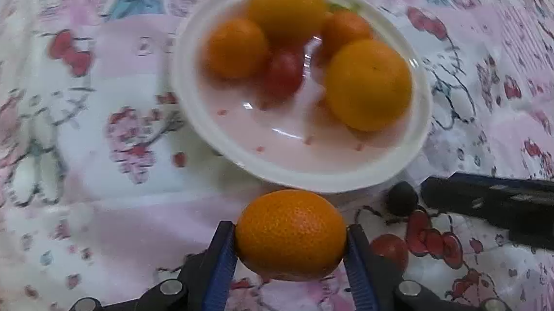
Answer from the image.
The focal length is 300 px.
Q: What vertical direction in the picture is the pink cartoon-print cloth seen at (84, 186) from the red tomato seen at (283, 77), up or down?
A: Down.
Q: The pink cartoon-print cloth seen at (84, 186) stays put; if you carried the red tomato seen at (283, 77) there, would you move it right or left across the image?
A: Left.
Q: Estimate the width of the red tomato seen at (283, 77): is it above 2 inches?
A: No.
